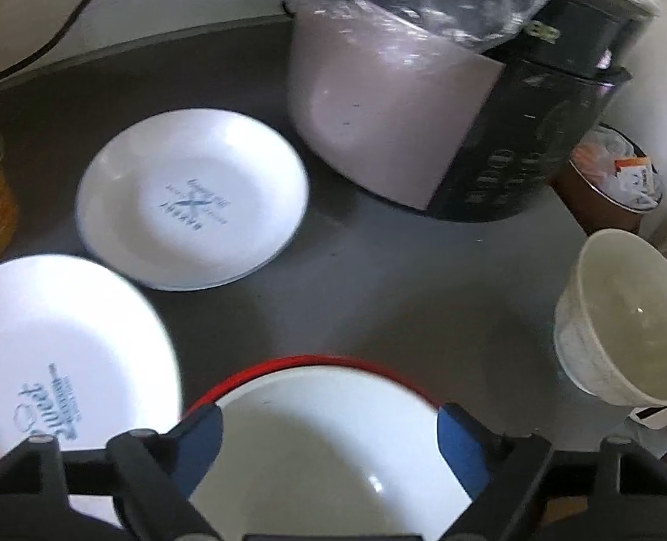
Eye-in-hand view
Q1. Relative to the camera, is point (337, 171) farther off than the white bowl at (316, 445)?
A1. Yep

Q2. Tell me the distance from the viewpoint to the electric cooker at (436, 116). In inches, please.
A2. 11.5

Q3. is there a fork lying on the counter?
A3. No, there's no fork visible on the counter.

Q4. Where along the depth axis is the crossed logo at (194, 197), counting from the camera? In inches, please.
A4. 14.3

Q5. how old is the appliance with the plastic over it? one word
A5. Unknown

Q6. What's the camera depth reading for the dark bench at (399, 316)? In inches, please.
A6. 13.8

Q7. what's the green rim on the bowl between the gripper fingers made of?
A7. That bowl's rim is red, not green, and I can't tell its material.

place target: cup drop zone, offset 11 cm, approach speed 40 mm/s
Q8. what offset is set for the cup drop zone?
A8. 11 cm

